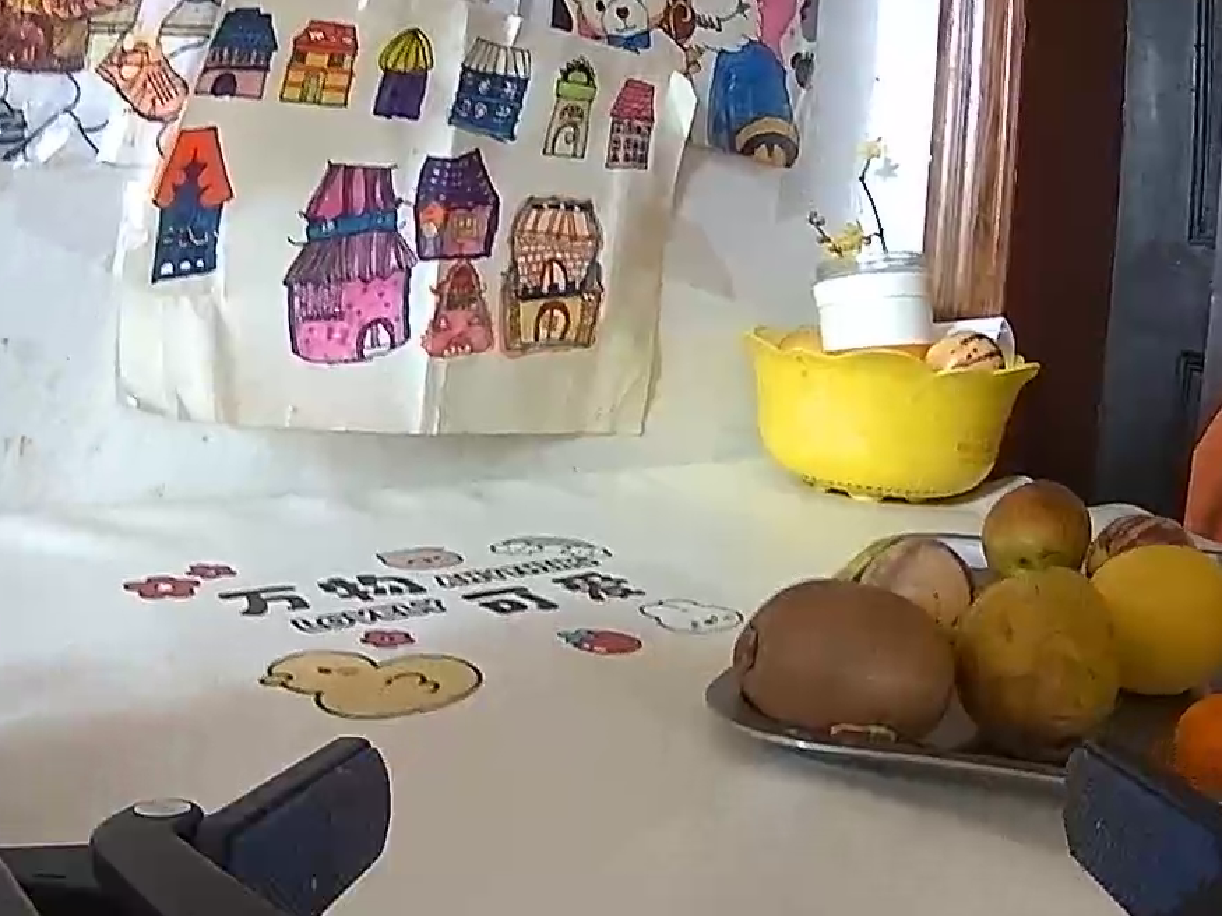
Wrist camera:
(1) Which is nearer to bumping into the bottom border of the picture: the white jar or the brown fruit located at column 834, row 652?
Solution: the brown fruit
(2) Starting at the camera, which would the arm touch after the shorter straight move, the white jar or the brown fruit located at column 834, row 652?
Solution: the brown fruit
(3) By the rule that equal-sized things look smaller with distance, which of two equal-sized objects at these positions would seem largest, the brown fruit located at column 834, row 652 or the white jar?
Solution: the brown fruit
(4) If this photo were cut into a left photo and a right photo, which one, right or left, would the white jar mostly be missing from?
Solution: left
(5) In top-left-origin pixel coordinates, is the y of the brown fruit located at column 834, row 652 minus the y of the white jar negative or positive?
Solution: positive
